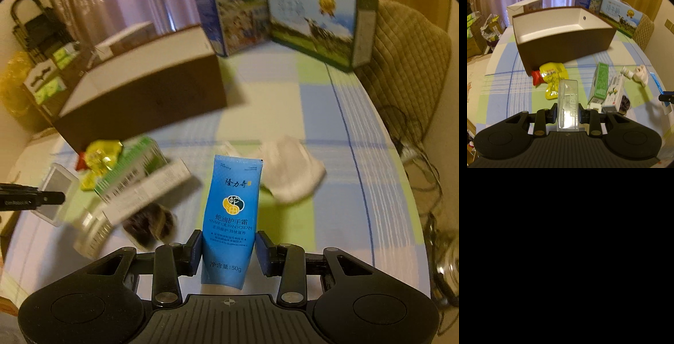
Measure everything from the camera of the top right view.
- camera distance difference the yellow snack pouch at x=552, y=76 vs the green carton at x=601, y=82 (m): 0.039
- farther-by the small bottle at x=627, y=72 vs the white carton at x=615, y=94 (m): 0.087
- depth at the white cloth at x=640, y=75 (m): 0.273
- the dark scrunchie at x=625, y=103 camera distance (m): 0.227
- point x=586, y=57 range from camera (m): 0.341
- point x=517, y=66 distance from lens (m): 0.290
